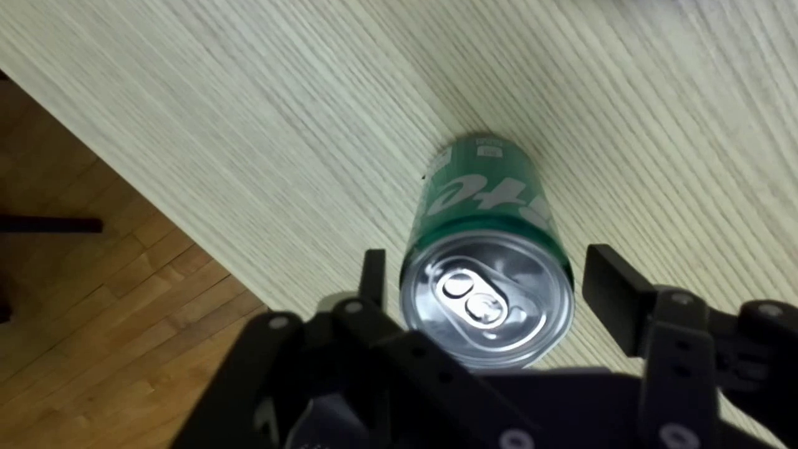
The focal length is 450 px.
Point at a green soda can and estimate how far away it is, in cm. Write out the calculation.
Position in the image: (486, 281)
Opposite edges: (404, 258), (562, 246)
Size in the image = √((562 - 404)² + (258 - 246)²) = 158 px
True size ≈ 4.9 cm
Depth = focal length · true size / size in the image = 450 · 4.9 / 158 = 14.0 cm
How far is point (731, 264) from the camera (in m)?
0.240
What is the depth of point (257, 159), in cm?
24.4
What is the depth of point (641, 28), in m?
0.196
